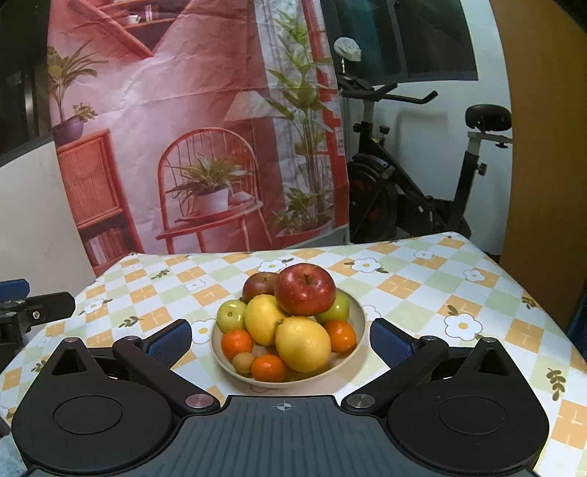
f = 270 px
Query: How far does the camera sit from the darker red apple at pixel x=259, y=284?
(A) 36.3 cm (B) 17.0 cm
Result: A
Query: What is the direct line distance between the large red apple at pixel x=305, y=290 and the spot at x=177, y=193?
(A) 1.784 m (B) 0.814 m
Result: B
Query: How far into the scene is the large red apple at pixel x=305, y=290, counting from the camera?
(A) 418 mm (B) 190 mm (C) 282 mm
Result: C
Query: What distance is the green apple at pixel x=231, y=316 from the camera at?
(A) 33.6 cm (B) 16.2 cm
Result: A
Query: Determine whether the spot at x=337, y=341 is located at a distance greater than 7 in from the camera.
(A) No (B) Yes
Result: B
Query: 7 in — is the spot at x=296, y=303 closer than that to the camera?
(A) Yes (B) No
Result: B
